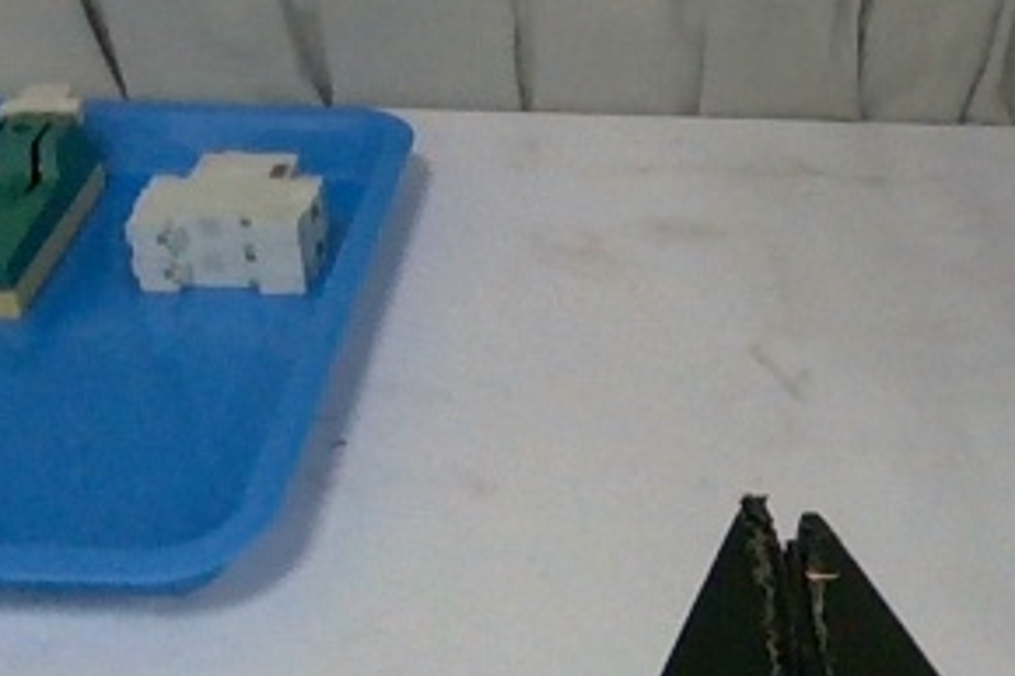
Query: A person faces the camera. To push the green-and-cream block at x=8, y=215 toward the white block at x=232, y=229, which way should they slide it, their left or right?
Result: left
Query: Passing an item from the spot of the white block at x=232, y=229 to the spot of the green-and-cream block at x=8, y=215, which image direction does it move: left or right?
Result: left
